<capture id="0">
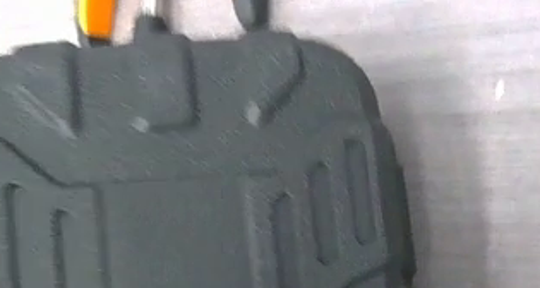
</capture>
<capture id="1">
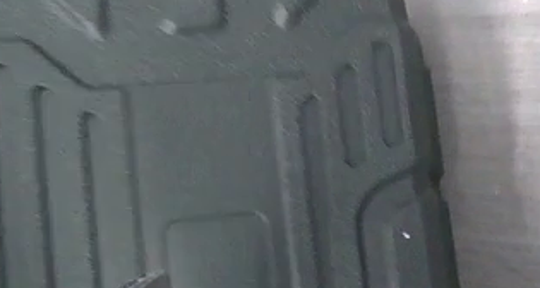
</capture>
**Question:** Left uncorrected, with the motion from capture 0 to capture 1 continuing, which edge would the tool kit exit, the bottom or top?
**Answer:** top

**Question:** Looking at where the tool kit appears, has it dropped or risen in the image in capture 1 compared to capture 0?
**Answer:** risen

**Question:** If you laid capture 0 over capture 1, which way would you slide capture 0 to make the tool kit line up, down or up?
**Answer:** up

